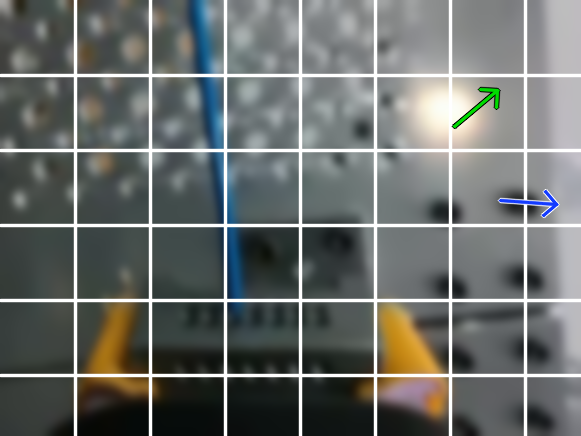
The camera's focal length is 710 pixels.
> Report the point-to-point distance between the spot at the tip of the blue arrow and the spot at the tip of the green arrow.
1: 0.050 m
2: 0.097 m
1
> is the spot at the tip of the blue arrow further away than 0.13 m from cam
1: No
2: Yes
2
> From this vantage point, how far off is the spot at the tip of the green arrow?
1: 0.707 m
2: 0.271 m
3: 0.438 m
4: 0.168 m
2
